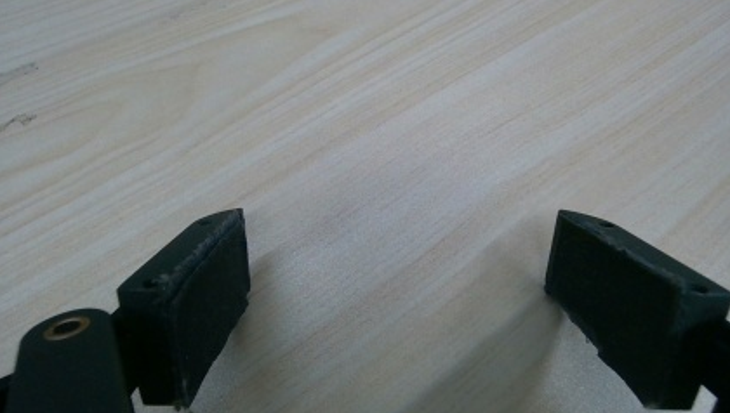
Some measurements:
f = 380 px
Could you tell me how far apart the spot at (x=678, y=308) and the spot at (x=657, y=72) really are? 12.5 centimeters
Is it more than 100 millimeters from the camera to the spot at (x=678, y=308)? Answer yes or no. No
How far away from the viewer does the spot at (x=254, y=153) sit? 12.8 centimeters
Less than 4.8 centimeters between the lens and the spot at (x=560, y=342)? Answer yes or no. No
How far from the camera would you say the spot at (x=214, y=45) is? 15.1 centimeters
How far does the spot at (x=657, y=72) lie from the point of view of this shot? 14.4 centimeters
